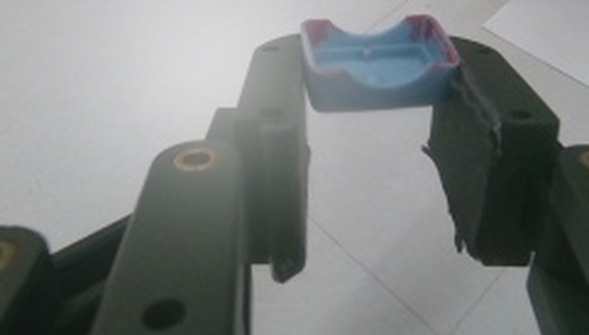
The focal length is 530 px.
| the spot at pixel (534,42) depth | 18.5 cm |
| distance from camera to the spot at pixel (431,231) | 15.3 cm |
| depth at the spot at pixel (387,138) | 17.2 cm |
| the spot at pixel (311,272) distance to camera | 15.2 cm |
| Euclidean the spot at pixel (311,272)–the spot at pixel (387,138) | 5.1 cm |
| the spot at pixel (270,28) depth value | 20.6 cm |
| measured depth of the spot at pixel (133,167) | 17.9 cm |
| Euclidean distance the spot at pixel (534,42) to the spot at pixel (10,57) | 20.1 cm |
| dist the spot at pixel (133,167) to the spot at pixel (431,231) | 9.8 cm |
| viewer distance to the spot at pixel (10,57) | 21.5 cm |
